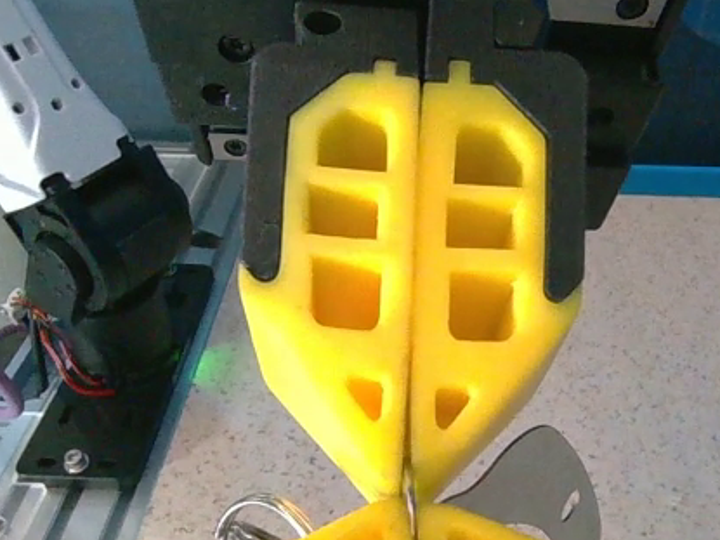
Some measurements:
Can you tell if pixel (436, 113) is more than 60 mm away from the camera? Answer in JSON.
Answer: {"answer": true}
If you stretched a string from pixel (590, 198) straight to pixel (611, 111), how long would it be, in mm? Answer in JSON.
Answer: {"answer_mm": 23}
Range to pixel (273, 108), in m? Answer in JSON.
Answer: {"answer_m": 0.11}
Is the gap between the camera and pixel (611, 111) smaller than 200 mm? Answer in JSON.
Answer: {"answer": true}
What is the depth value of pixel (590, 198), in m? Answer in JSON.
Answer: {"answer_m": 0.16}
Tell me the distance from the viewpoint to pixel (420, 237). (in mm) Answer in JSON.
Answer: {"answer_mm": 100}
